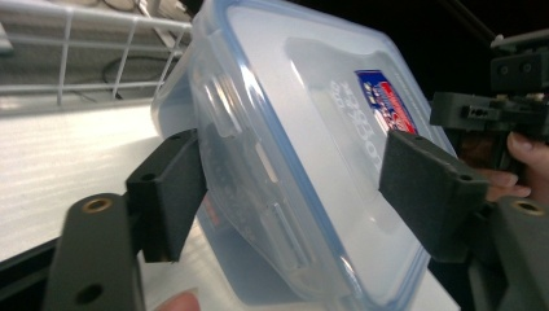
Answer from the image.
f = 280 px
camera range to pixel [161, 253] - 85 mm.
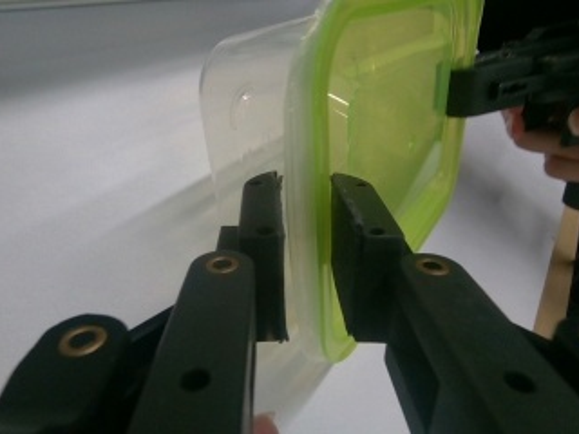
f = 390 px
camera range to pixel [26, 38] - 154 mm.
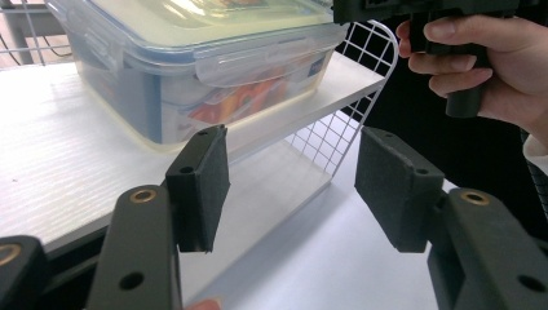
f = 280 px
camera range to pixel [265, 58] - 175 mm.
